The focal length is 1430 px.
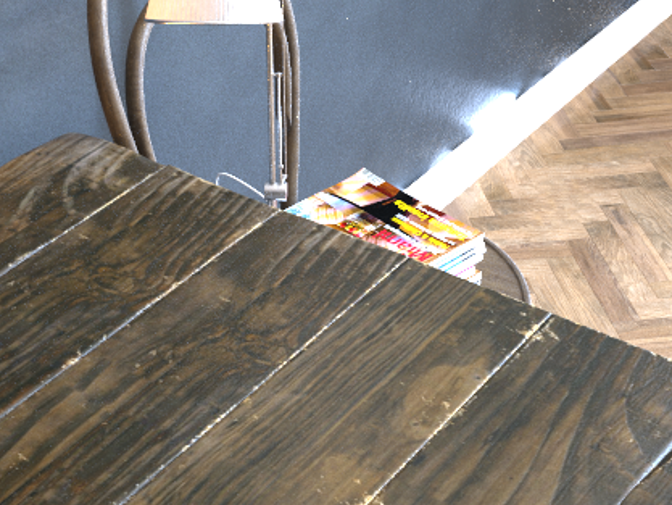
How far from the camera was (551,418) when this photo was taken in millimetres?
1283

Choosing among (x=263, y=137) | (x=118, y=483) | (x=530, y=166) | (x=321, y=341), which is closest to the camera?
(x=118, y=483)

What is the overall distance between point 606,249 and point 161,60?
1.09m

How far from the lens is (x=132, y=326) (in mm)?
1380

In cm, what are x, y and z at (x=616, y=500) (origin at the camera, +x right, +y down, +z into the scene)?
(22, 20, 120)

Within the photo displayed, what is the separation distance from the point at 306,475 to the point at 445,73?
1673 millimetres

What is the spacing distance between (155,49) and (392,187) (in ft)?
1.28

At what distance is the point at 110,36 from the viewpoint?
1.91 m

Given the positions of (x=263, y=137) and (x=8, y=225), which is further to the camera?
(x=263, y=137)

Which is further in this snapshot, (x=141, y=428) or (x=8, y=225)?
(x=8, y=225)

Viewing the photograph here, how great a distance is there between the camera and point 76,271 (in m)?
1.45

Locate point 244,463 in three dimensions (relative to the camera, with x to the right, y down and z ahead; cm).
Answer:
(-8, 18, 123)

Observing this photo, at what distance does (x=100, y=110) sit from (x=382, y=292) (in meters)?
0.68

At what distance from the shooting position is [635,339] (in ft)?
8.36

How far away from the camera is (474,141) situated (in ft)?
9.67

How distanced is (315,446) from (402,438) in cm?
8

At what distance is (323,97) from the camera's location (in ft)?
7.99

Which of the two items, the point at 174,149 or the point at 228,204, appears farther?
the point at 174,149

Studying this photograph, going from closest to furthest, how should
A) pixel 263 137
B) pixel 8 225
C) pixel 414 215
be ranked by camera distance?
pixel 8 225 < pixel 414 215 < pixel 263 137

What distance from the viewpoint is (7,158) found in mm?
1822

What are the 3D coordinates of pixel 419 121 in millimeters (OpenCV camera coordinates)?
(159, -250, 2765)

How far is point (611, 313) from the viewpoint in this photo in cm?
261

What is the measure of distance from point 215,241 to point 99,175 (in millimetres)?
195
